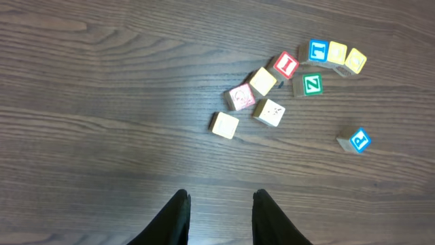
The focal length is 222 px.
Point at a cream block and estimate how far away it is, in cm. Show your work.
Position in the image: (269, 112)
Edges: (263, 122), (273, 101)
Span in the image = √((273 - 263)² + (122 - 101)²) = 23 px
True span ≈ 3.4 cm
Distance from the camera = focal length × true span / span in the image = 222 × 3.4 / 23 = 32.8 cm
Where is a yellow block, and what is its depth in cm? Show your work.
Position in the image: (224, 124)
Edges: (218, 135), (227, 113)
Span in the image = √((227 - 218)² + (135 - 113)²) = 24 px
True span ≈ 3.2 cm
Distance from the camera = focal length × true span / span in the image = 222 × 3.2 / 24 = 29.6 cm
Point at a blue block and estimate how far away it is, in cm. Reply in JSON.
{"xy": [358, 140], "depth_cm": 34.1}
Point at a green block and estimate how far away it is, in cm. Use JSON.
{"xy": [311, 84], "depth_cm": 32.1}
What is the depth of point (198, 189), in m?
0.328
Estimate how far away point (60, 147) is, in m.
0.290
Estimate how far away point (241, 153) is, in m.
0.338
